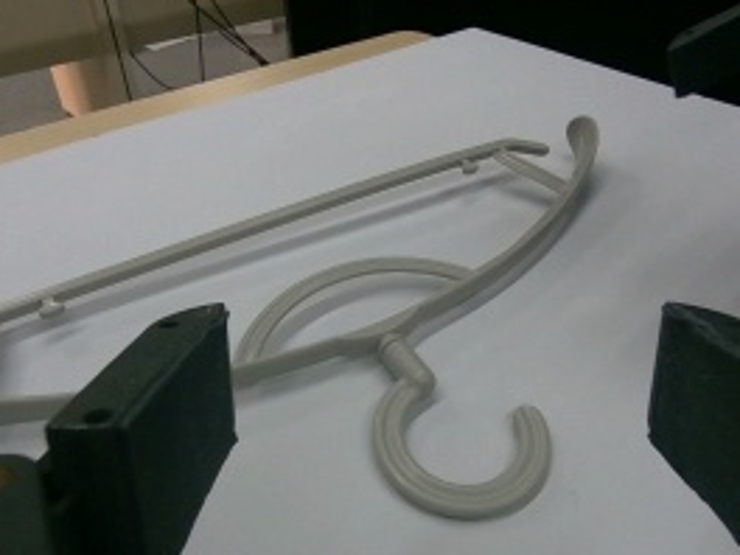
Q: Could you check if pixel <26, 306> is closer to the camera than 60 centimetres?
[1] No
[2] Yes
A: 2
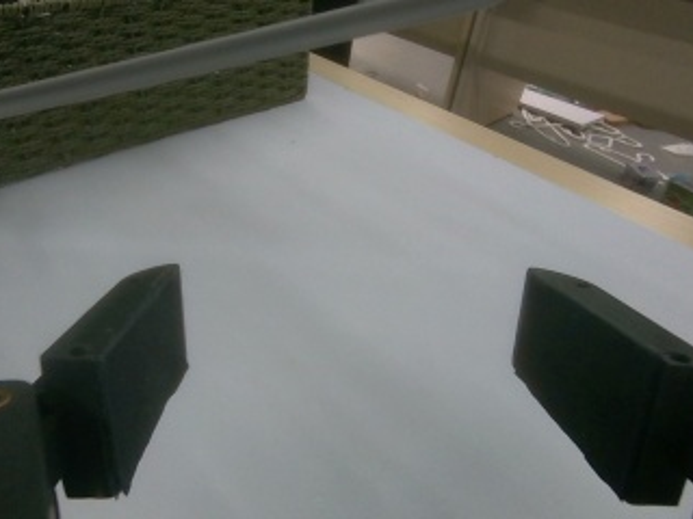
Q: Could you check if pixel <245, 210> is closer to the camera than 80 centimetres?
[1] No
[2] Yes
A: 2
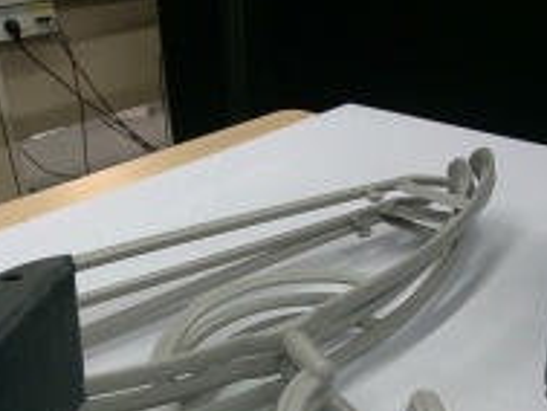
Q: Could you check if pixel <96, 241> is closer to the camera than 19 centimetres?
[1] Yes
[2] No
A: 2
